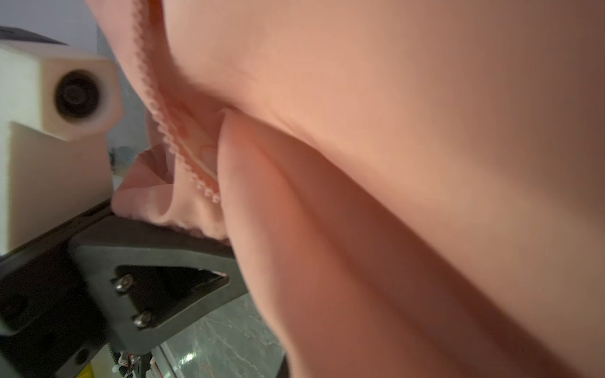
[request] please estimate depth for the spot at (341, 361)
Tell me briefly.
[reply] 7.3 cm or so.
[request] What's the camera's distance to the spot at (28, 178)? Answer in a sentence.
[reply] It's about 9.8 cm away.
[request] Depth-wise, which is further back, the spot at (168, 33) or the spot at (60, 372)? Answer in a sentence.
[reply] I think the spot at (60, 372).
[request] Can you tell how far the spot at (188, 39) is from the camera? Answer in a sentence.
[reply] I'd say 6.5 cm.
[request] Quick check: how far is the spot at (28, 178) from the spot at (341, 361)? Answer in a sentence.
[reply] They're about 13.0 cm apart.
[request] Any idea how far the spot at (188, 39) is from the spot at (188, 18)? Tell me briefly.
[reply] 0.5 cm or so.
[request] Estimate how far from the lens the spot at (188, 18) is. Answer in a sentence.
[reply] The spot at (188, 18) sits about 6.1 cm away.
